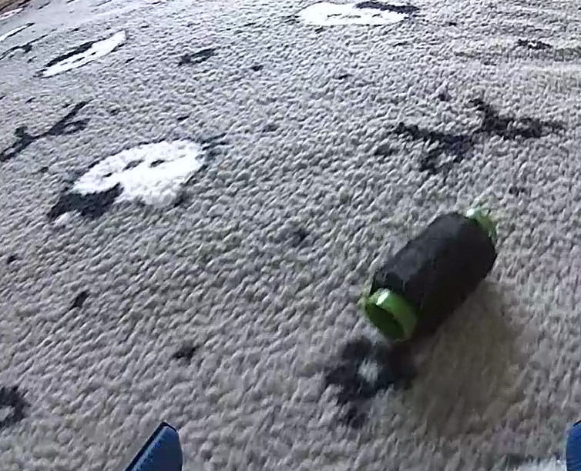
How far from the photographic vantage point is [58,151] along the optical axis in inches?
11.33

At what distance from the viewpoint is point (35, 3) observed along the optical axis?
2.445 feet

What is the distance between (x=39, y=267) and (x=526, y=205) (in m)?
0.229

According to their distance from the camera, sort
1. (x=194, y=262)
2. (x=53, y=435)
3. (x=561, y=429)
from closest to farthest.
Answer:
(x=561, y=429), (x=53, y=435), (x=194, y=262)

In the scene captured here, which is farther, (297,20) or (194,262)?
(297,20)

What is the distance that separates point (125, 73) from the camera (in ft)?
1.139

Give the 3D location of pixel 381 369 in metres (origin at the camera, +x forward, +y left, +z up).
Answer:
(0.146, -0.029, -0.043)

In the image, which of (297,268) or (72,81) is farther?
(72,81)

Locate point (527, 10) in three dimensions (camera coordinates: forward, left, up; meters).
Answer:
(0.356, -0.201, 0.211)

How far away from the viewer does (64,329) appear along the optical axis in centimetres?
18.3

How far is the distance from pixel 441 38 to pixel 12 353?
1.082 ft

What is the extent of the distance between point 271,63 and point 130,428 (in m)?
0.249

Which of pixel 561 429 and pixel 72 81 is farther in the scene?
pixel 72 81

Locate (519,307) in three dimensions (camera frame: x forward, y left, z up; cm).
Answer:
(15.3, -8.1, -2.5)

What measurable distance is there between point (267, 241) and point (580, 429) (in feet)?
0.445

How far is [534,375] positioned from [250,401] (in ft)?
0.305

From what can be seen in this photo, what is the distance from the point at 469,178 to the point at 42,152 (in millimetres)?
268

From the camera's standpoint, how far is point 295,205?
20.7 cm

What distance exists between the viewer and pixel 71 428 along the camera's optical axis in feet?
0.490

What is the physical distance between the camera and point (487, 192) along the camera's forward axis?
0.195 metres

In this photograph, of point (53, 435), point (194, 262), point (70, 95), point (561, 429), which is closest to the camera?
point (561, 429)

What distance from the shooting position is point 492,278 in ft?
0.539

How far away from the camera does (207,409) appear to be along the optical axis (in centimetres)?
14.7
